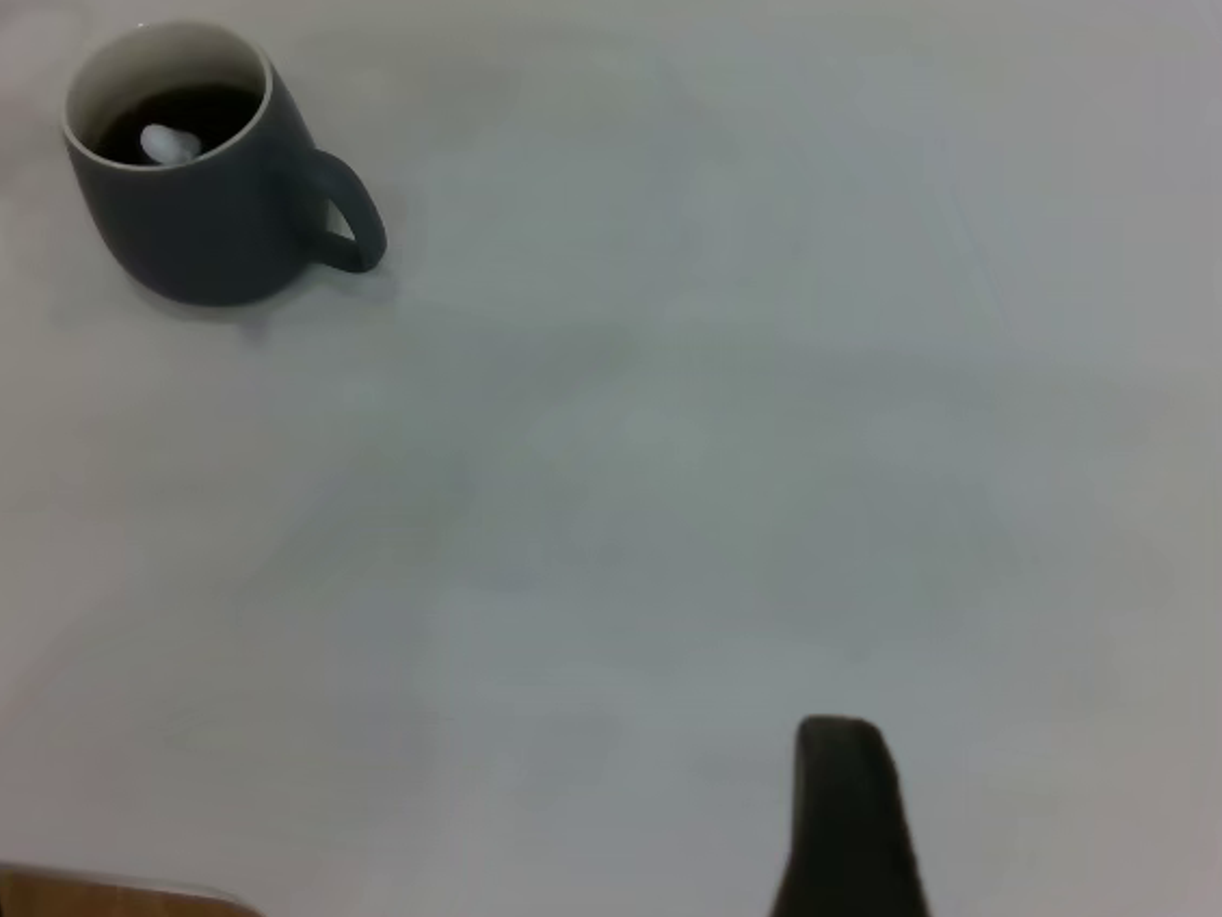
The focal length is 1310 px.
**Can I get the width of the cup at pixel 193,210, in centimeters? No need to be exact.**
roughly 10 cm

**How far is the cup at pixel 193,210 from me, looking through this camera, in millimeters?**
roughly 512 mm

